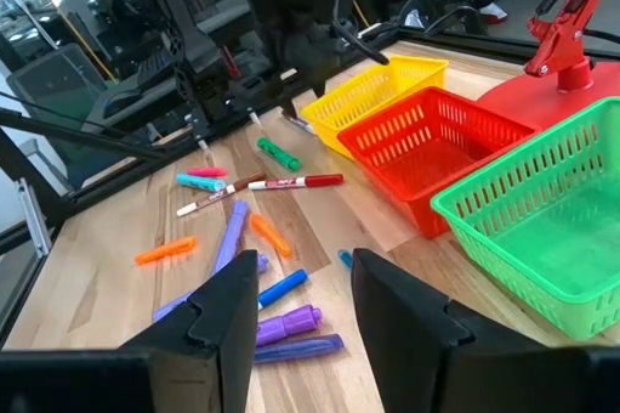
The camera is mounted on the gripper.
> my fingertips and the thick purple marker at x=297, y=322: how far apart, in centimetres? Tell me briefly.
About 20.0 centimeters.
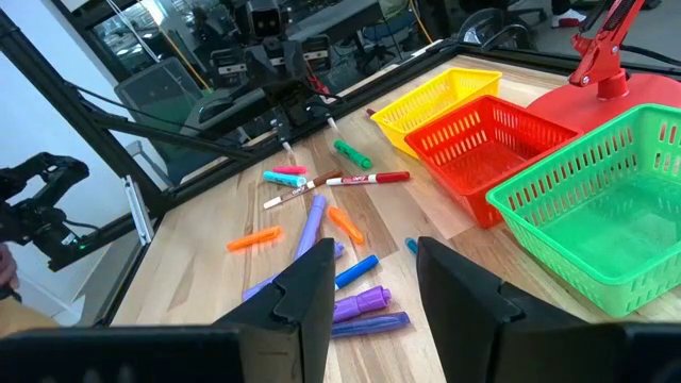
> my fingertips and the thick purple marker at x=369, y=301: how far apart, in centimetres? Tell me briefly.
About 20.1 centimeters.
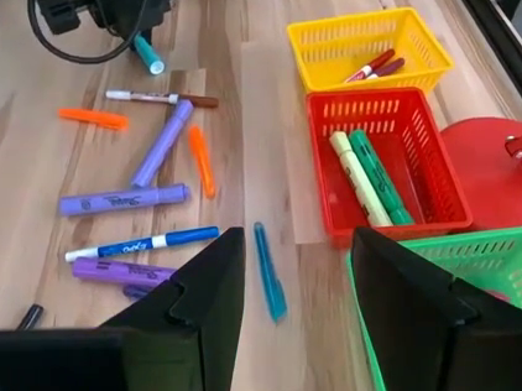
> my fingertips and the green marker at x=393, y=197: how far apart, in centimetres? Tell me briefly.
About 27.3 centimeters.
